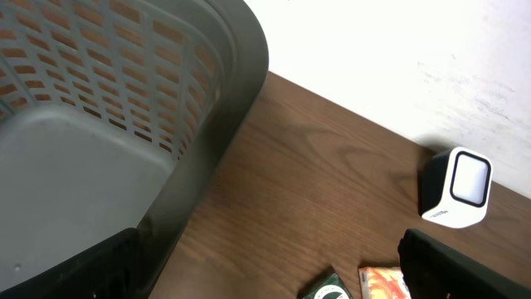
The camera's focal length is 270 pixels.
**Question:** Is the grey basket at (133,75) beyond where the jaws end up after a 10 centimetres advance along their pointing direction? Return a boolean.
**Answer:** True

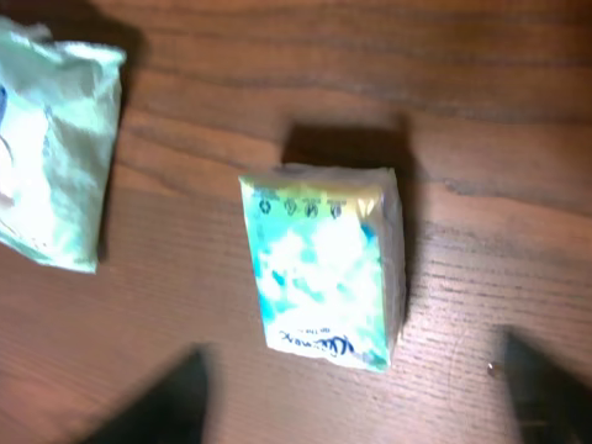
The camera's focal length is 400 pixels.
**Question:** Is the teal packet at (35,85) beyond where the jaws end up after a 4 centimetres advance along their pointing direction? Return a boolean.
**Answer:** True

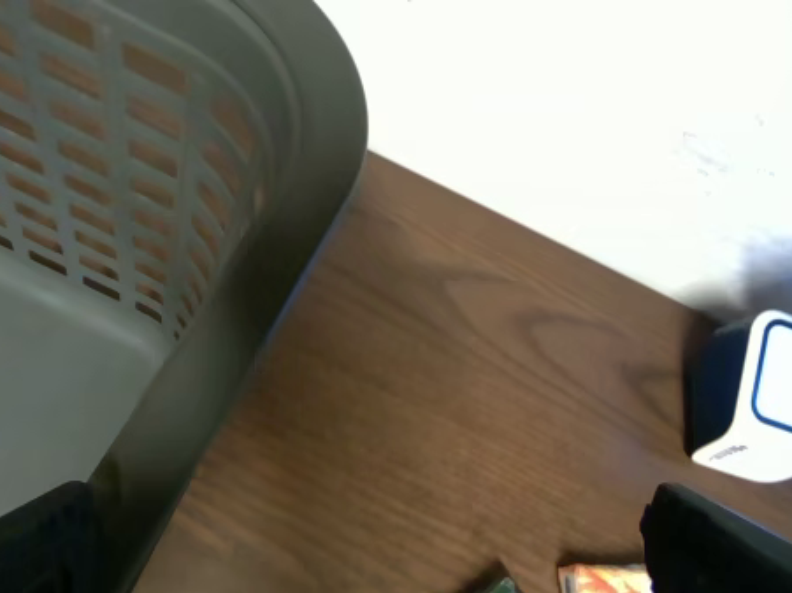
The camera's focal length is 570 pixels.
**Question:** Is the grey basket at (65,150) beyond where the jaws end up after a 40 centimetres advance along their pointing direction? Return a boolean.
**Answer:** False

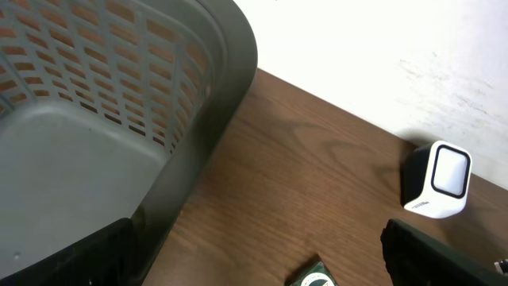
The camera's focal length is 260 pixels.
**Question:** Is the grey basket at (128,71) beyond where the jaws end up after a 10 centimetres advance along their pointing direction? Return a boolean.
**Answer:** True

